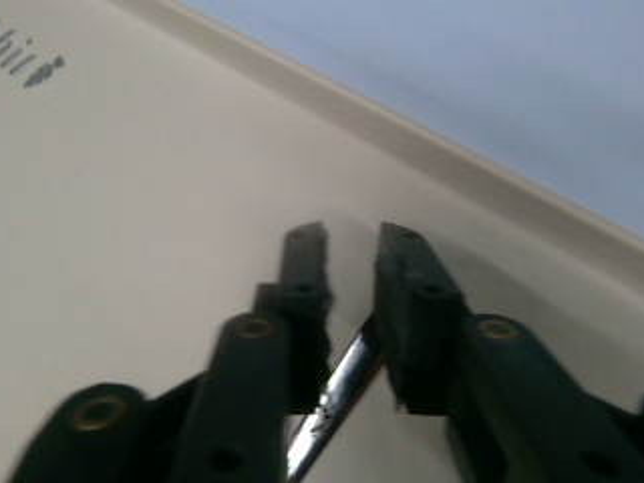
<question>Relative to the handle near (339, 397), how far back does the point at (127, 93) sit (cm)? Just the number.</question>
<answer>5.8</answer>
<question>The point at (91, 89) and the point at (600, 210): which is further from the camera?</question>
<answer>point at (91, 89)</answer>
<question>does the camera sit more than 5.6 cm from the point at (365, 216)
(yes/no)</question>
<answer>Yes</answer>
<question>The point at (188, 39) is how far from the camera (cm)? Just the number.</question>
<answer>16.7</answer>
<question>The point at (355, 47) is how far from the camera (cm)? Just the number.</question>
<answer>15.7</answer>
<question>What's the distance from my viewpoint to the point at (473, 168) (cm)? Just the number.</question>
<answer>12.6</answer>
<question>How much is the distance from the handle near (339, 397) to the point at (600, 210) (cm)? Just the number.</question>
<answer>9.0</answer>
